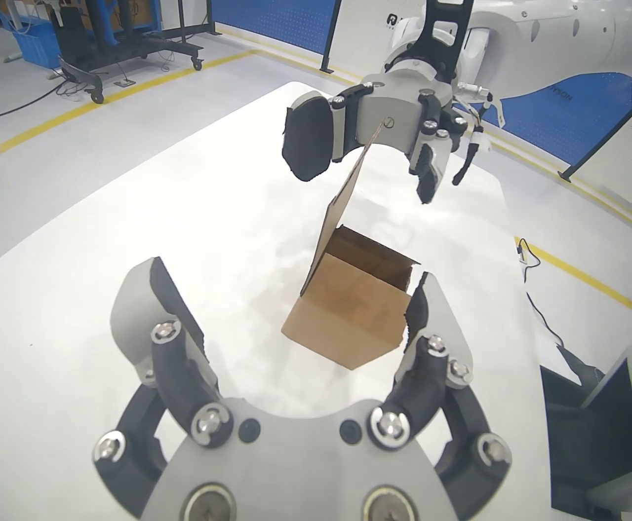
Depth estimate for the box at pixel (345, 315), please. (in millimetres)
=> Depth: 169 mm.
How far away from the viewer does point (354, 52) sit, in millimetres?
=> It's about 2430 mm away.
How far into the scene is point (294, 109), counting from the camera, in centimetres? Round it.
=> Its depth is about 17 cm.
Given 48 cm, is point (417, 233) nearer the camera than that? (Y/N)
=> Y
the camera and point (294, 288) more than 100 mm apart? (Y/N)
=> Y
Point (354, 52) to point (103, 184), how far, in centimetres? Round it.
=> Best guess: 279 cm.
